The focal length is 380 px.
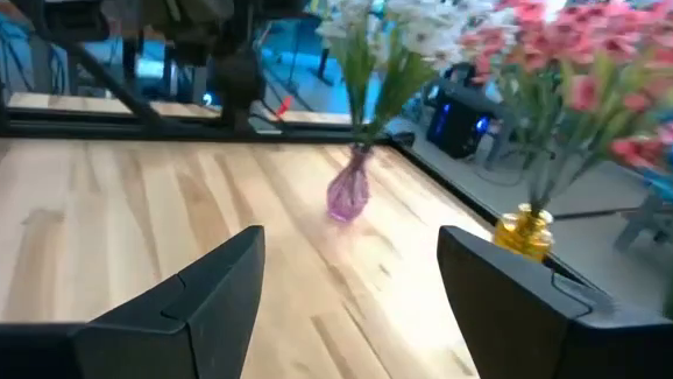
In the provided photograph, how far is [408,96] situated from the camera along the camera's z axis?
0.46 m

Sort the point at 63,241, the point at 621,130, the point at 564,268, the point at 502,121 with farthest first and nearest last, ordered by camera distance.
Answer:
the point at 502,121 > the point at 564,268 > the point at 63,241 > the point at 621,130

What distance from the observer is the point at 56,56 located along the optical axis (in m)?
1.36

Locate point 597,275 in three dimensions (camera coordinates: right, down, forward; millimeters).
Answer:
(1541, 507, 2269)

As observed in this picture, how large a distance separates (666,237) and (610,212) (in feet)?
1.51

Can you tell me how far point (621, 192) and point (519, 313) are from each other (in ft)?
14.98

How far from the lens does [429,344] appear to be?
402 millimetres

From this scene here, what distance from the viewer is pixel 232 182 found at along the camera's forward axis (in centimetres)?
58.3

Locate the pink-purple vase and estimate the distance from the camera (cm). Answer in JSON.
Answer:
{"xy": [348, 194], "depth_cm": 54.4}

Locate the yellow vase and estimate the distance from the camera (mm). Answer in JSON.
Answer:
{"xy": [524, 231], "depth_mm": 512}

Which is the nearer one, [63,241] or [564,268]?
[63,241]

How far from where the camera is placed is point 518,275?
0.08 meters

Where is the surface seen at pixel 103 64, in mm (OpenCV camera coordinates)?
(-344, -183, 539)

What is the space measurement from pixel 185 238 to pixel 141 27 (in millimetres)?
260

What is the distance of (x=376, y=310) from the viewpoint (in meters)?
0.42

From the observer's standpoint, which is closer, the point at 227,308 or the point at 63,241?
the point at 227,308

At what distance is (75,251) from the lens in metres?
0.39

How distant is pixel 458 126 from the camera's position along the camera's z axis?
3.42m

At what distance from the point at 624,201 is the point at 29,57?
4.39 metres
